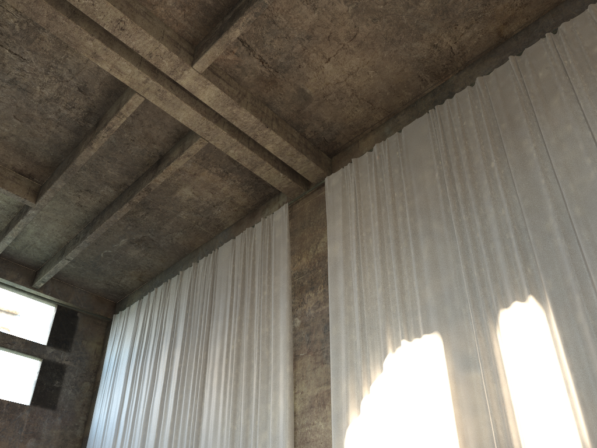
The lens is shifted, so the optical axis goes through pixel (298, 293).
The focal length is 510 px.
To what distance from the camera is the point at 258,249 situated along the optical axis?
11517mm

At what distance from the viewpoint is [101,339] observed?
52.8ft

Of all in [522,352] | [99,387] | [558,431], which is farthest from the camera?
[99,387]

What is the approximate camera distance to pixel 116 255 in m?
14.3

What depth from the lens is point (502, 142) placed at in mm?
7875

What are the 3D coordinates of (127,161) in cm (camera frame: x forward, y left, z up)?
(1124, 375, 288)

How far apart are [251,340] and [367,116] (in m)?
5.05

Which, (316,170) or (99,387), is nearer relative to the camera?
(316,170)

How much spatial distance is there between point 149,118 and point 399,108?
4.96m

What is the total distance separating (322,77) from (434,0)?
2229 mm

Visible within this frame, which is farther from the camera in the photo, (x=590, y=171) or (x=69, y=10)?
(x=69, y=10)

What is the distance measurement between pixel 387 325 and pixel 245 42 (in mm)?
5414

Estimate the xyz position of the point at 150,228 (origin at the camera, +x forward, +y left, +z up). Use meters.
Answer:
(13.26, 3.82, 1.68)

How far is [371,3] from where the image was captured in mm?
8245

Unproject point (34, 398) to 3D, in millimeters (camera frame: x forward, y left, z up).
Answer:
(14020, 7219, -2882)

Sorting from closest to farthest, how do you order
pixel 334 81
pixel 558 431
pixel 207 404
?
pixel 558 431
pixel 334 81
pixel 207 404

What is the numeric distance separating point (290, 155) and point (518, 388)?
20.9 ft

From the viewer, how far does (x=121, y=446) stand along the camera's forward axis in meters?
12.5

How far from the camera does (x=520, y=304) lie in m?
6.62

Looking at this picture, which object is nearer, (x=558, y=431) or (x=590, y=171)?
(x=558, y=431)

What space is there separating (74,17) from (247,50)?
2.77 metres

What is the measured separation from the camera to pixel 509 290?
678 centimetres

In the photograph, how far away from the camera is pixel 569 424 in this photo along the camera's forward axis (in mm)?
5677
